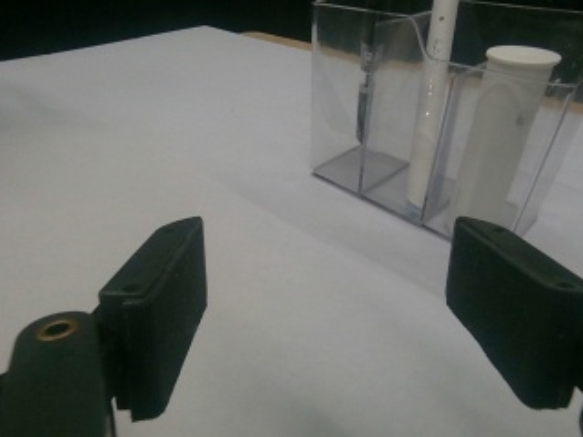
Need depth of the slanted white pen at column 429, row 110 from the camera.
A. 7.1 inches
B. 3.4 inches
A.

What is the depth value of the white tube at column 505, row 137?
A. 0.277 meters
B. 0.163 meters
B.

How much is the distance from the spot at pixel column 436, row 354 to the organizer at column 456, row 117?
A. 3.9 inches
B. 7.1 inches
A.

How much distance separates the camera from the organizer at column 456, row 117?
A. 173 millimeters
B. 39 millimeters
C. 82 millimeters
A.

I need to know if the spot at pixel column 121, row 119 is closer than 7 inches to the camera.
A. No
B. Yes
A.

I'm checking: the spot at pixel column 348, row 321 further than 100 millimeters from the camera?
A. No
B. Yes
B.

